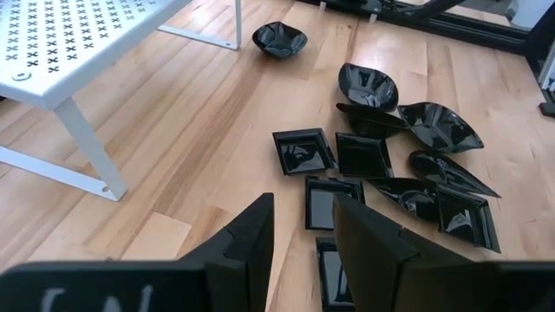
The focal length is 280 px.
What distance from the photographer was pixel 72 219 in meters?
0.258

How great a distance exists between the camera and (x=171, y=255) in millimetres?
248

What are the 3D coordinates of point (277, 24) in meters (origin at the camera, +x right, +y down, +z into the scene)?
(-0.003, -0.237, 0.492)

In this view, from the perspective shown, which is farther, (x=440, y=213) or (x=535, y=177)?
(x=535, y=177)

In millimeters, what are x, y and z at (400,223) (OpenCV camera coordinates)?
(125, 66, 290)

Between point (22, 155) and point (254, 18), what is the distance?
424 millimetres

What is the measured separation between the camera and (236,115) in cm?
36.7

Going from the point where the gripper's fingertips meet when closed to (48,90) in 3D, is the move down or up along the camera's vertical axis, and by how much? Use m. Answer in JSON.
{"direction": "up", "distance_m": 0.062}

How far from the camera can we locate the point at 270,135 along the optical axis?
35.0cm

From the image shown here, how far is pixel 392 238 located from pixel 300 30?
20.71 inches

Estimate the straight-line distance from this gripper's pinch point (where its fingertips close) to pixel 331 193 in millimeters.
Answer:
194

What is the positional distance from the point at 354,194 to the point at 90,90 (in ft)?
1.189

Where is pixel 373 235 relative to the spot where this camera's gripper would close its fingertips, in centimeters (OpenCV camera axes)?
(1.3, 0.0, -4.0)

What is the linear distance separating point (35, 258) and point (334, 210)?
0.884 ft

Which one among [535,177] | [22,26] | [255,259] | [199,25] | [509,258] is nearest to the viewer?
[255,259]

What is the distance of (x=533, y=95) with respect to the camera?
46.7cm

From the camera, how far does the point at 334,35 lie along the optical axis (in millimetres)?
525

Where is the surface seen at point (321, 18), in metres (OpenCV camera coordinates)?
(0.084, -0.283, 0.562)

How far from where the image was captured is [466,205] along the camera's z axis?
296 millimetres

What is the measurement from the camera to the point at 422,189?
0.996 ft

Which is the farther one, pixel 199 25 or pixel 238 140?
pixel 199 25

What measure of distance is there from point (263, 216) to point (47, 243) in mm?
261

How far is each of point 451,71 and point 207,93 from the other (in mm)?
417

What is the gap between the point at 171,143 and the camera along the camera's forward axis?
0.327m

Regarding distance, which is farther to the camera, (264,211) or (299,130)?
(299,130)

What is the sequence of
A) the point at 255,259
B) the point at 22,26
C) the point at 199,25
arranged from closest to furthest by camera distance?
the point at 255,259, the point at 22,26, the point at 199,25

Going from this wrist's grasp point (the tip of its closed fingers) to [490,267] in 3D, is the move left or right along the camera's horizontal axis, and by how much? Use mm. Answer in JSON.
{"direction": "right", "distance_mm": 17}
